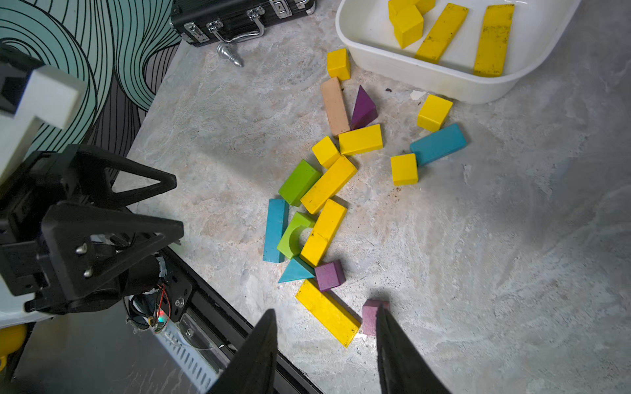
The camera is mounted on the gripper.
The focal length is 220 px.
To fit around the maroon cube at (329, 274), the fingers should spread 36 millimetres.
The width across the bright yellow wooden block at (325, 308) works out to 33 millimetres.
The direct distance between the yellow cube at (434, 110) and the bright yellow wooden block at (325, 308) works out to 275 millimetres.
